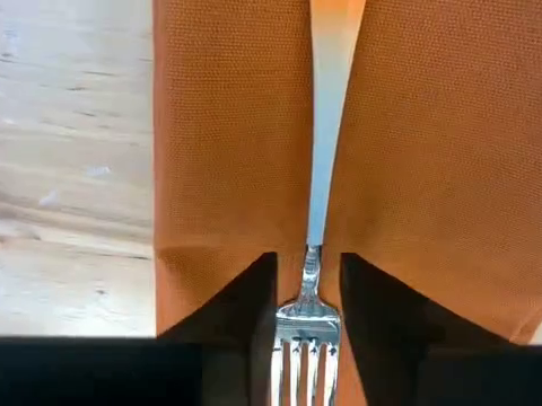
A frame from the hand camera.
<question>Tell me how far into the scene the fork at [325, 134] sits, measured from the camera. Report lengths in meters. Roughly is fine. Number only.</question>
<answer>0.09</answer>
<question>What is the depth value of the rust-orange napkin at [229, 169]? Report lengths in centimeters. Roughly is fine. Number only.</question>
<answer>10</answer>
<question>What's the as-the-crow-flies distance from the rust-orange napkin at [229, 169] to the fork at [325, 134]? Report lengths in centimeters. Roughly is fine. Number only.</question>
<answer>3</answer>
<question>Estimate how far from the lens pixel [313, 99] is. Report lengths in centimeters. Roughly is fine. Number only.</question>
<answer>9</answer>
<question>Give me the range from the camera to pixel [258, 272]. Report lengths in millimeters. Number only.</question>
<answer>87</answer>
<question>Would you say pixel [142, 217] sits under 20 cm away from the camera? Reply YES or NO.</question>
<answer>YES.</answer>
